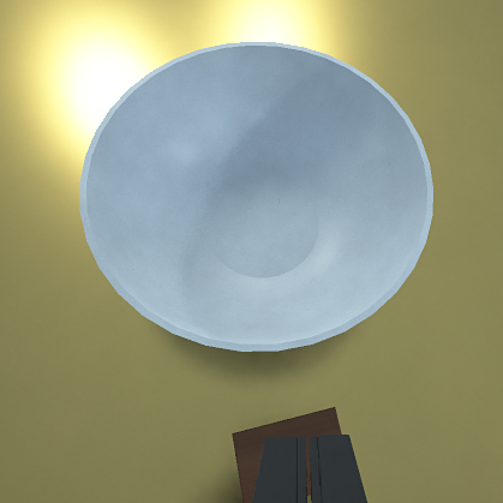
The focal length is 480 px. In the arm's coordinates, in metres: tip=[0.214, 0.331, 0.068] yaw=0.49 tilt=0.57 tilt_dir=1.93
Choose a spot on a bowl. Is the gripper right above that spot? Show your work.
Bowl: at (256, 196)
Going straight down, the gripper lands at: (287, 454)
Gap right in the picture ≈ -0.016 m
Gap up in the picture ≈ 0.142 m
Picture right, in the arm's axes = (cos(yaw), sin(yaw)) = (cos(0.49), sin(0.49)) = (0.882, 0.471)
Picture up, in the arm's axes = (-sin(yaw), cos(yaw)) = (-0.471, 0.882)
Move = gap right × picture right + gap up × picture up = -0.016 × (0.882, 0.471) + 0.142 × (-0.471, 0.882) = (-0.081, 0.118) m
Target = tip + move = (0.214, 0.331) + (-0.081, 0.118) = (0.133, 0.449) m
Distance to move = √((-0.081)² + 0.118²) = 0.143 m
Lined up (within 0.02 m)? 0.143 ≥ 0.02, so no
